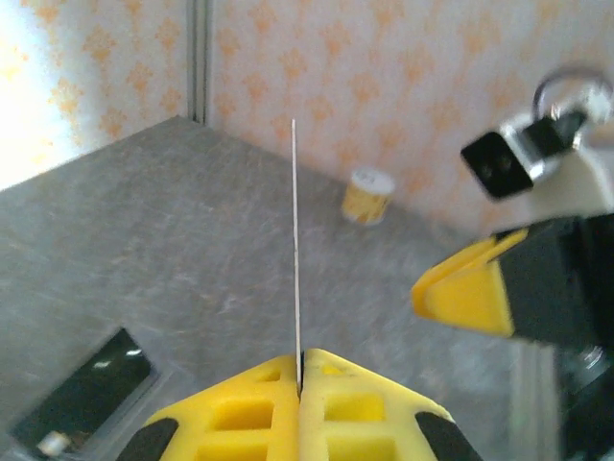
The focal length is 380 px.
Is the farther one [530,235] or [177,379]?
[177,379]

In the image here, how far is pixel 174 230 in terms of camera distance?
525 mm

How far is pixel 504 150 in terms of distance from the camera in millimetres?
211

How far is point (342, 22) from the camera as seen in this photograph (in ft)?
2.006

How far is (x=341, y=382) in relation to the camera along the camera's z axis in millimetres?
74

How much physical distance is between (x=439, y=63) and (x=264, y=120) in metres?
0.353

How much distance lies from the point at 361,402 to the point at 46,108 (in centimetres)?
64.0

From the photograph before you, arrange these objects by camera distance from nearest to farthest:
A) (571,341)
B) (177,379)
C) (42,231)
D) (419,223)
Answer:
(571,341) < (177,379) < (42,231) < (419,223)

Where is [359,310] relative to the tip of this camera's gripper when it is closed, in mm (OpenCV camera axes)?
(70, 65, 380)

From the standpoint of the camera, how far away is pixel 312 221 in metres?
0.595

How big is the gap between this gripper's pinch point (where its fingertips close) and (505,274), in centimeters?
11.9

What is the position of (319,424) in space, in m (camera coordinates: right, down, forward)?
(0.003, 0.031, 0.060)

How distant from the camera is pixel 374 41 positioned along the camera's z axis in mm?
605

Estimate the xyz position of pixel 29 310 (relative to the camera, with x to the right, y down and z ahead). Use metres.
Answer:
(-0.286, 0.083, 0.391)

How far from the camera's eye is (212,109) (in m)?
0.820

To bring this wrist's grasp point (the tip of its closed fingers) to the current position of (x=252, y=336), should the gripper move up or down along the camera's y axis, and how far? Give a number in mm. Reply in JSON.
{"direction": "down", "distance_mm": 82}

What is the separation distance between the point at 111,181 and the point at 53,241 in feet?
0.478

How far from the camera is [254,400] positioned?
0.071 meters

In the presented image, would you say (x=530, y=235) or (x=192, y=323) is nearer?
(x=530, y=235)

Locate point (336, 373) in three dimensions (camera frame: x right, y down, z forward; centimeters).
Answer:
(0.7, 3.0, 8.0)

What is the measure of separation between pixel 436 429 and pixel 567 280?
0.502ft

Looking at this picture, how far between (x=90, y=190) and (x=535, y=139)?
56.6 cm

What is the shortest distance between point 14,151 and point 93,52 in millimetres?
188

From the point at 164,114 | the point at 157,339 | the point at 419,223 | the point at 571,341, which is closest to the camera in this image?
the point at 571,341

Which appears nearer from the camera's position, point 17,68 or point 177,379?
point 177,379

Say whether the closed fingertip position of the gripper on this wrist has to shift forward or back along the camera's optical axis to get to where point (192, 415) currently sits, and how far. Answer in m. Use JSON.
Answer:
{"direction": "back", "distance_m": 0.030}

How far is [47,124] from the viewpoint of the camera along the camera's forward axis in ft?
1.806
